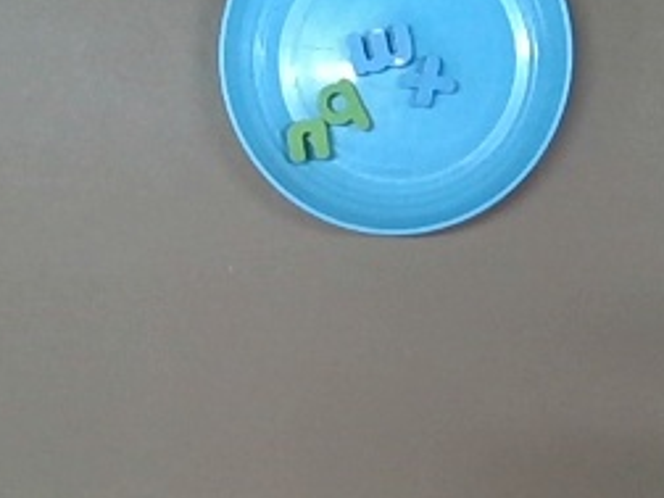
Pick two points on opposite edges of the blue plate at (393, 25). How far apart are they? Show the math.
Actual span ≈ 19.9 cm
Opposite edges: (220, 54), (570, 54)
Span in pixels = 570 - 220 = 350 px
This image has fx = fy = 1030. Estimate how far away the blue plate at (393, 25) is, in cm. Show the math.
Depth = focal length · actual span / span in pixels = 1030 · 19.9 / 350 = 58.6 cm
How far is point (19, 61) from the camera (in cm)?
60.7
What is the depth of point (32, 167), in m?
0.616
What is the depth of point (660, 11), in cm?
58.7
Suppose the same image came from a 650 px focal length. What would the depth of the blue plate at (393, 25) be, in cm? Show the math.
Depth = focal length · actual span / span in pixels = 650 · 19.9 / 350 = 37.0 cm
